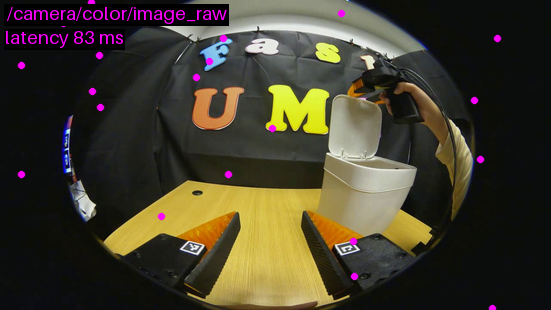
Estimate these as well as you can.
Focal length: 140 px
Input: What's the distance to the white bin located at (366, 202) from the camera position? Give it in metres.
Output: About 0.198 meters.
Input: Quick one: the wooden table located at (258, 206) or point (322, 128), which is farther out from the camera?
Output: Point (322, 128).
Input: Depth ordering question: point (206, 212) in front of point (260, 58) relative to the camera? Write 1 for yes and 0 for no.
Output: 1
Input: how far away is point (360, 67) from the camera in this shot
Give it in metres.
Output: About 0.647 meters.
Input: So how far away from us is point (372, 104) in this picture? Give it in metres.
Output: About 0.290 meters.
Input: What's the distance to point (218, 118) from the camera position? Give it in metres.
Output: About 0.687 meters.
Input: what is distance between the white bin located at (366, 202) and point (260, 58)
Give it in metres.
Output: About 0.960 meters.
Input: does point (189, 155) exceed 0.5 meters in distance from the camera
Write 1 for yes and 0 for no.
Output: 1
